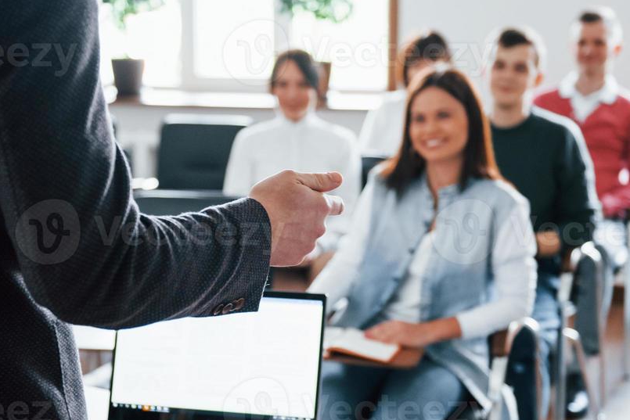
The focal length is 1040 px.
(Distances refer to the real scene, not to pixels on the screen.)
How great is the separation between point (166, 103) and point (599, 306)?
3275mm

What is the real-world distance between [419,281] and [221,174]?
6.60 feet

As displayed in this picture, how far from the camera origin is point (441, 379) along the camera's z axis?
2556mm

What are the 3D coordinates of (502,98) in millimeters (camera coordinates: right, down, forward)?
(679, -401, 3787)

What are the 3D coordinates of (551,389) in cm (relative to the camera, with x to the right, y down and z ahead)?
(90, 69, 394)

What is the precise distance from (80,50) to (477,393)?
193cm

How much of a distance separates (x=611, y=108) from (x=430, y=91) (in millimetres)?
2090

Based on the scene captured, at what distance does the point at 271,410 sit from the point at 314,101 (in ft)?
9.92

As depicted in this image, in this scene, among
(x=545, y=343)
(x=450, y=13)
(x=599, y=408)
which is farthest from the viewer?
(x=450, y=13)

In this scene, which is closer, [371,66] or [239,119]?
[239,119]

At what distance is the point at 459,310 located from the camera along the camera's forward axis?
106 inches

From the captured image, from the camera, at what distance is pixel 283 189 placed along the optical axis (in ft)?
3.27

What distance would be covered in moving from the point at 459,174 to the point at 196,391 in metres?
1.38

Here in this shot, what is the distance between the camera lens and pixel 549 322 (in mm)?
3268

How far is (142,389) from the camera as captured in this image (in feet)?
5.32

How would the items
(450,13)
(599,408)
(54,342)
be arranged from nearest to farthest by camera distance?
(54,342), (599,408), (450,13)

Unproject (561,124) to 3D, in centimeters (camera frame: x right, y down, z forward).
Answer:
(88, -30, 373)

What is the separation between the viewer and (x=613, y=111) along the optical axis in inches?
182

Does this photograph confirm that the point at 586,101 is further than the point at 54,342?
Yes

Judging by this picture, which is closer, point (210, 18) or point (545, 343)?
point (545, 343)

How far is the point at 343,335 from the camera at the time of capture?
2.53 m

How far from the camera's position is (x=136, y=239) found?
2.83ft

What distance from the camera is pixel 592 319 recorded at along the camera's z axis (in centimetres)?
414
